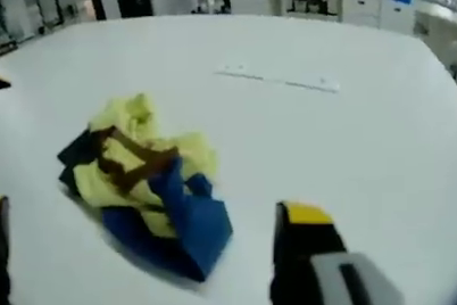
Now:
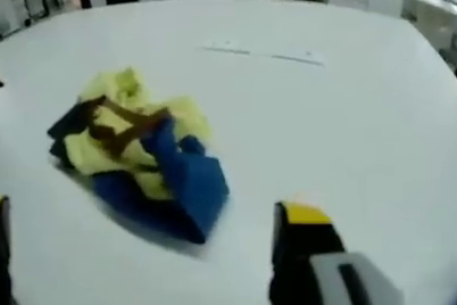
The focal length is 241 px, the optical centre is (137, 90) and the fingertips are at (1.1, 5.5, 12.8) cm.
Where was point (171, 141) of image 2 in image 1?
[178, 182]
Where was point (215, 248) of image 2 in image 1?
[216, 285]
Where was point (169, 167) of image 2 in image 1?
[175, 209]
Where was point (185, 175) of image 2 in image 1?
[190, 219]
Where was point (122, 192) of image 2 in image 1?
[129, 228]
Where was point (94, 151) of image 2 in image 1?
[103, 185]
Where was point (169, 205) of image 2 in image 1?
[174, 244]
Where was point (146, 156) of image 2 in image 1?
[153, 197]
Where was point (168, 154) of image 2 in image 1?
[175, 195]
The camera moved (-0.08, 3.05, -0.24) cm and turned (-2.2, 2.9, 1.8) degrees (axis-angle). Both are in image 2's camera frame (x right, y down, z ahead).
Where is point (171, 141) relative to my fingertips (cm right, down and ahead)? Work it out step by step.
In image 1: (178, 182)
Lens distortion: too large to triangulate
Depth by eye ≈ 21.3 cm
Right of the camera = (x - centre x) × depth / focal length = (171 - 137) × 21.3 / 241 = 3.0 cm
Down from the camera = (y - centre y) × depth / focal length = (141 - 90) × 21.3 / 241 = 4.5 cm
Offset = (right, down, depth) - fingertips = (3.0, 4.5, 21.3) - (1.1, 5.5, 12.8) = (1.9, -1.0, 8.5) cm
Would the fingertips close on that exact spot? no
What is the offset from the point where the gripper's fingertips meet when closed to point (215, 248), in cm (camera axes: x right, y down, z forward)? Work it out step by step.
In image 1: (216, 285)
Lens distortion: too large to triangulate
Depth by eye ≈ 17.2 cm
Right of the camera ≈ 6.9 cm
Down from the camera ≈ 14.0 cm
Offset = (right, down, depth) - fingertips = (6.9, 14.0, 17.2) - (1.1, 5.5, 12.8) = (5.8, 8.5, 4.4) cm
Would the fingertips close on that exact spot? no
